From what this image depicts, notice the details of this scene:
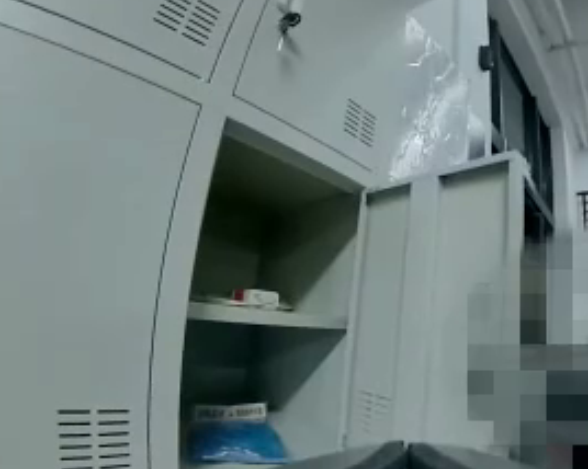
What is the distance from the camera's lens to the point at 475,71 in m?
1.957

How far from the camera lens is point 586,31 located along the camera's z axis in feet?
10.103

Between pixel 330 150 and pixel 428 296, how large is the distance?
0.257m

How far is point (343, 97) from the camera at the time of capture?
0.518 m

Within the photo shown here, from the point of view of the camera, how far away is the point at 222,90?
1.309 ft

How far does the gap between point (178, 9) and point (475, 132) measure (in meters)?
1.983

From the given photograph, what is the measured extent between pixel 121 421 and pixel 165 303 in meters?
0.123

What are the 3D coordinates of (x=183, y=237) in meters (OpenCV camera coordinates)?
(-0.115, 0.002, 0.358)

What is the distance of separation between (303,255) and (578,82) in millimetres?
5700

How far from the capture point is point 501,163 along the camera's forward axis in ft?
1.109

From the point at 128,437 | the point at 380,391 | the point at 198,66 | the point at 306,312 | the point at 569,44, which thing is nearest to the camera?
the point at 128,437

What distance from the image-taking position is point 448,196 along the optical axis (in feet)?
1.318

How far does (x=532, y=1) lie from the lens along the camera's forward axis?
9.859ft

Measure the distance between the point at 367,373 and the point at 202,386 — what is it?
453mm

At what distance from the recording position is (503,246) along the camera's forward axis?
0.319 metres

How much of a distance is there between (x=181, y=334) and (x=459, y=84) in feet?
3.427

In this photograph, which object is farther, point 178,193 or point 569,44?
point 569,44

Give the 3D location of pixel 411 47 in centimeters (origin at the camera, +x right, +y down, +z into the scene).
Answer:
(26.6, -48.6, 76.2)

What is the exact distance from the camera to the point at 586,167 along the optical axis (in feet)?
14.517

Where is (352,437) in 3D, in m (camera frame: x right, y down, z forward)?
(0.073, 0.309, 0.446)

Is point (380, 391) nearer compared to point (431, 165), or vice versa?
point (380, 391)

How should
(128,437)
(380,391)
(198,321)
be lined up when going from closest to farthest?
(128,437)
(380,391)
(198,321)
